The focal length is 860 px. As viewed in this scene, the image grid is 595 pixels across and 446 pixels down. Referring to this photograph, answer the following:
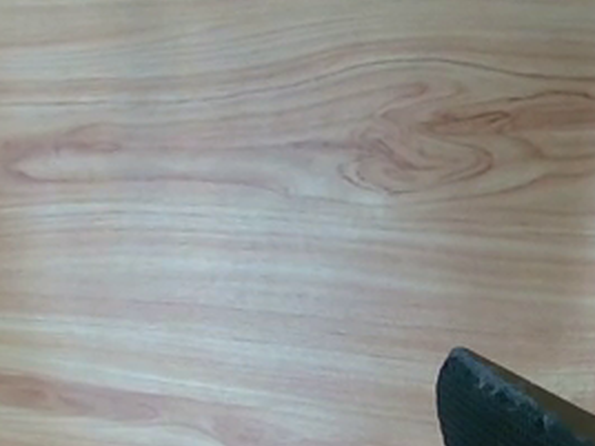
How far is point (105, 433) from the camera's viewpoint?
0.32 meters

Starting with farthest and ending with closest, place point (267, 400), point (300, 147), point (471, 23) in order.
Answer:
point (267, 400)
point (300, 147)
point (471, 23)

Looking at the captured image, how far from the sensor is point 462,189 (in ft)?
0.89

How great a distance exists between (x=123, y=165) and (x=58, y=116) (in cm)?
3.1

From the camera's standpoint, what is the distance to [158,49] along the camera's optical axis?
28.9 cm

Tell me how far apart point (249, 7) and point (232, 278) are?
0.09 m

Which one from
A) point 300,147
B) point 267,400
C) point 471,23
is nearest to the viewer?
point 471,23

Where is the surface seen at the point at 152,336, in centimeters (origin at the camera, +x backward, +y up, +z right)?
(-31.0, -4.1, -5.3)

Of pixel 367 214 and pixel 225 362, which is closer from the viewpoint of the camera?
pixel 367 214

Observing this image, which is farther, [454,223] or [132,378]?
[132,378]

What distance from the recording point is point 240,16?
0.28 m

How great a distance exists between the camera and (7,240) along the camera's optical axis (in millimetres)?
320

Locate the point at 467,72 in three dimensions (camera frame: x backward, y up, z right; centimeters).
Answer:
(-26.3, 4.4, 4.9)

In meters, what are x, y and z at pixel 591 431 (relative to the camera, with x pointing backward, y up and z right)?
(-0.106, -0.025, 0.035)

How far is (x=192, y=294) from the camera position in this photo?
30.2cm

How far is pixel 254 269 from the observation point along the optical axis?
29.4 cm

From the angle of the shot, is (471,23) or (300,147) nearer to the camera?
(471,23)

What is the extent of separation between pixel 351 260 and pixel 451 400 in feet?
0.45

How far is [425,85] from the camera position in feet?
0.88

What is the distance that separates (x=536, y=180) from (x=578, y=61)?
36mm

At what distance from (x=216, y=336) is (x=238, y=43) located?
3.98 inches

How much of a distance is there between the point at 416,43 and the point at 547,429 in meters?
0.18

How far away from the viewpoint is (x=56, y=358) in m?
0.32
